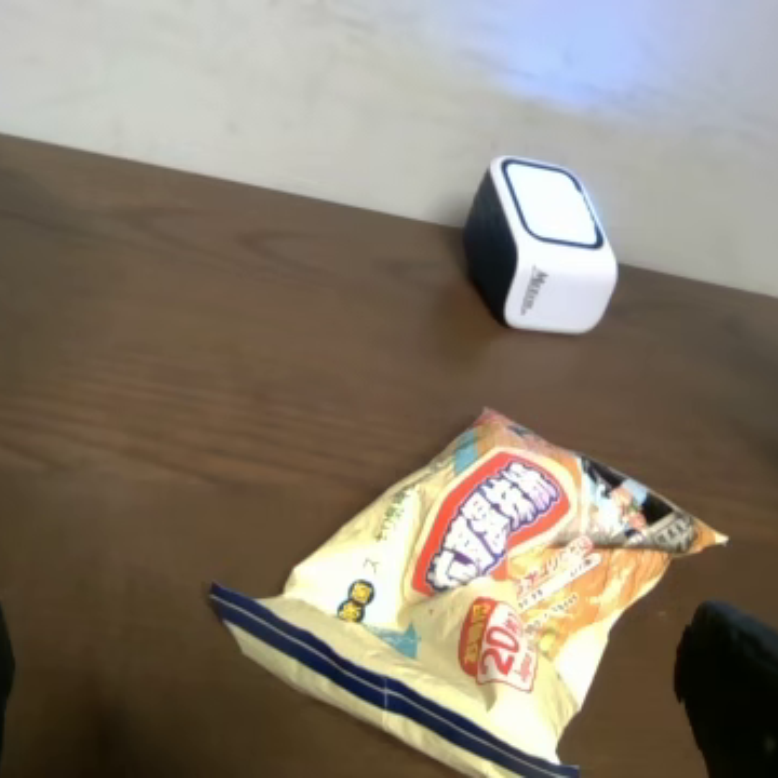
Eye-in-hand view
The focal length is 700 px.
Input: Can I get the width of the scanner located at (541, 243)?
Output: 113 millimeters
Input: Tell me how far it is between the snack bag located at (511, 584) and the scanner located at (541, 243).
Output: 290 millimeters
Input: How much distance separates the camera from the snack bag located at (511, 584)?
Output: 272 millimeters
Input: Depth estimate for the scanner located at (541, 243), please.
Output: 488 millimeters
